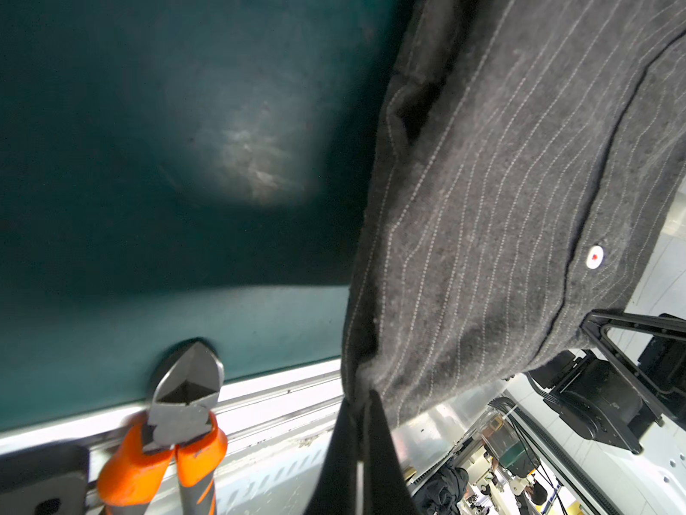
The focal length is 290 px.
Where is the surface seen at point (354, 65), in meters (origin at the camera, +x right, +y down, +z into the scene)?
(0.003, -0.048, 0.076)

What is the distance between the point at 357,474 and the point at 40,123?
0.099 m

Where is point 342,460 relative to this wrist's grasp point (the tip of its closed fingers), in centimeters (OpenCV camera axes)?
(-0.4, -0.4, -2.5)

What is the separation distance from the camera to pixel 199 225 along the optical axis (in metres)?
0.081

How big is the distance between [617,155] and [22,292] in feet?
0.727

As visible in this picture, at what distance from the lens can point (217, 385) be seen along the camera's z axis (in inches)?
4.44

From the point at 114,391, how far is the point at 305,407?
10.1 centimetres

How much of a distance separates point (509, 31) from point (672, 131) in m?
0.147

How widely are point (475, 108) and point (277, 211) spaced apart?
0.064 meters

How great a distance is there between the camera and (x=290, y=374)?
14.6 centimetres

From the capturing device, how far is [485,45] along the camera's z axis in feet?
0.232

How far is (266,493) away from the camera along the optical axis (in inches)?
8.47

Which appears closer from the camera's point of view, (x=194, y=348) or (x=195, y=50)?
(x=195, y=50)

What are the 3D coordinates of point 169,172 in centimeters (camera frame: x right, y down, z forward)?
(-4.1, -1.9, 7.0)

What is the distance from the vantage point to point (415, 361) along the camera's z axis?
0.420ft

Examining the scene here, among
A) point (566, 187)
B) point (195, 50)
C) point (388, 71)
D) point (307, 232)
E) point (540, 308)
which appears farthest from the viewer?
point (540, 308)

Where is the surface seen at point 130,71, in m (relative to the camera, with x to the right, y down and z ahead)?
(-0.041, -0.034, 0.057)

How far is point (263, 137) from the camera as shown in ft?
0.248

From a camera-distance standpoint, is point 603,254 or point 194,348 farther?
point 603,254

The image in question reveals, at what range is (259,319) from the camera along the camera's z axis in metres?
0.113

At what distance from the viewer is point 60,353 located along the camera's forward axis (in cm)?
8.3

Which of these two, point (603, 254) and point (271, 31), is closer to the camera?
point (271, 31)

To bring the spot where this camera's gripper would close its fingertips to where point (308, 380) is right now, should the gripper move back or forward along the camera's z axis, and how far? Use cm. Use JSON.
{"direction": "forward", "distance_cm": 6.3}

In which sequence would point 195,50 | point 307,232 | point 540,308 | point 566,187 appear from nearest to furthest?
point 195,50 → point 307,232 → point 566,187 → point 540,308

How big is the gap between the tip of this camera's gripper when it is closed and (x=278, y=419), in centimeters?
8.8

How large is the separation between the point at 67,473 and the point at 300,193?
0.110 m

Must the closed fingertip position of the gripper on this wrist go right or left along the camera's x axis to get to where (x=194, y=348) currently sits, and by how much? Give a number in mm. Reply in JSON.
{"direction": "left", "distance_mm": 55}
